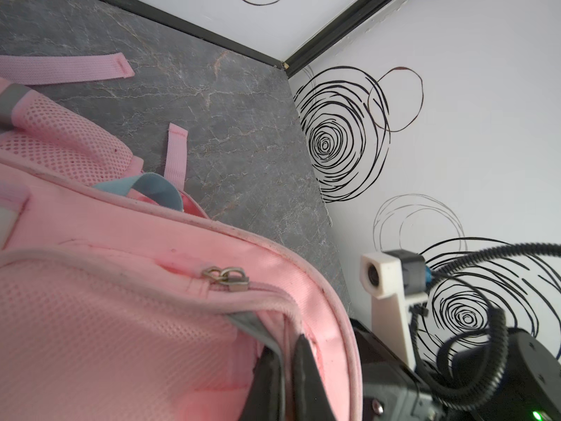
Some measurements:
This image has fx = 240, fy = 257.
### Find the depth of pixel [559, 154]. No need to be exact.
38 cm

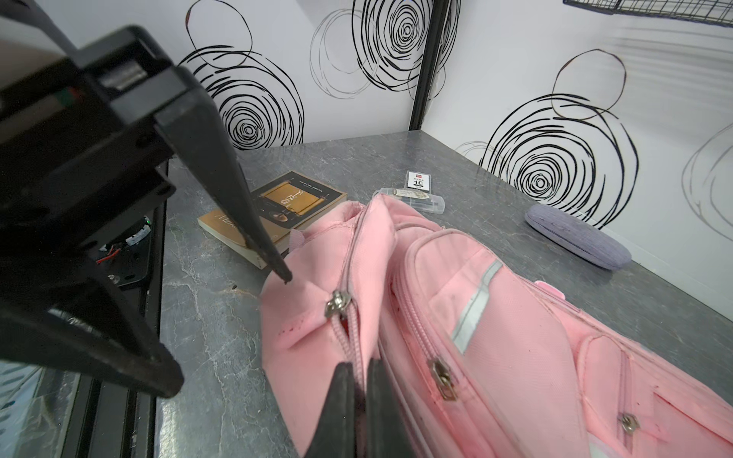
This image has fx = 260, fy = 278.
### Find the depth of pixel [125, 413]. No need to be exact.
22 cm

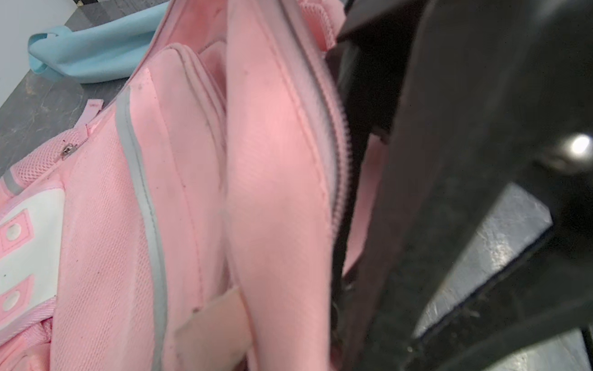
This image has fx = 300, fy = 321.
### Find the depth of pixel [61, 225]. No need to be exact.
22 cm

